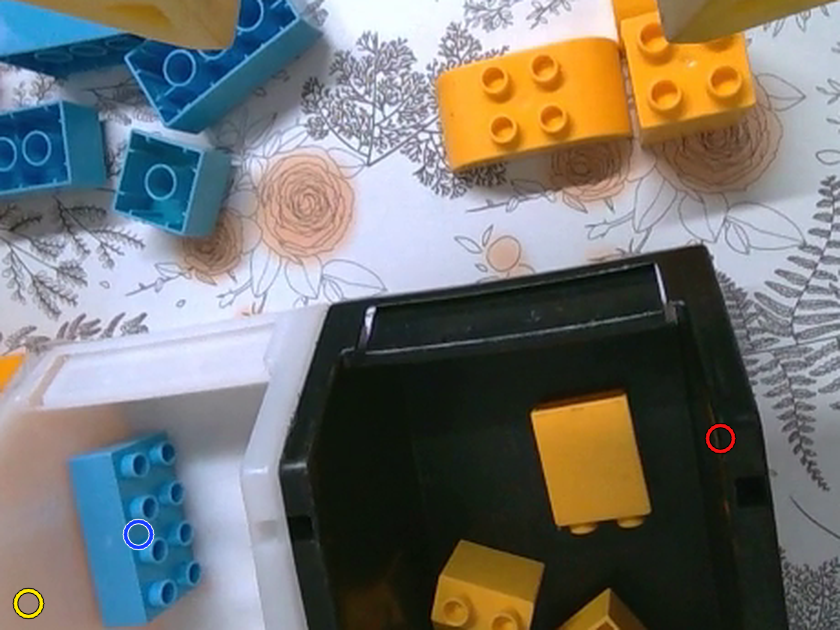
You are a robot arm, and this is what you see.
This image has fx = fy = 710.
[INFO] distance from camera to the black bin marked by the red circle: 163 mm
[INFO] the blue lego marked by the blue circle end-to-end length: 65 mm
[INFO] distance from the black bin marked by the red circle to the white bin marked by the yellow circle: 230 mm
